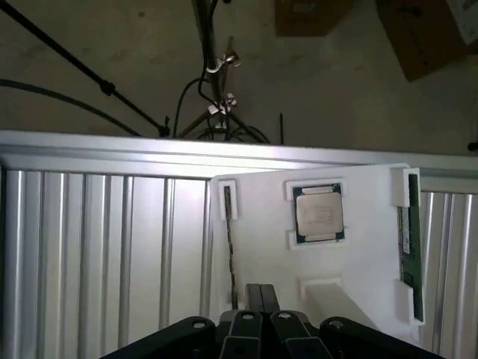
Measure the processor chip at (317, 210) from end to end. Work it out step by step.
Real size: about 5.1 cm
Endpoints: (316, 186), (320, 240)
Size in the image = sqrt((320 - 316)^2 + (240 - 186)^2) = 54 px
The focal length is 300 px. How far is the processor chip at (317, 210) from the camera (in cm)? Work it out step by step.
Depth = focal length * real size / size in the image = 300 * 5.1 / 54 = 28.3 cm
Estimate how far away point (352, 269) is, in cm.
28.4
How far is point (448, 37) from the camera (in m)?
0.909
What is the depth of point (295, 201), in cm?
26.9
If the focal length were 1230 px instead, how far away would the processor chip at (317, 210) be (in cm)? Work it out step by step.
Depth = focal length * real size / size in the image = 1230 * 5.1 / 54 = 116.2 cm
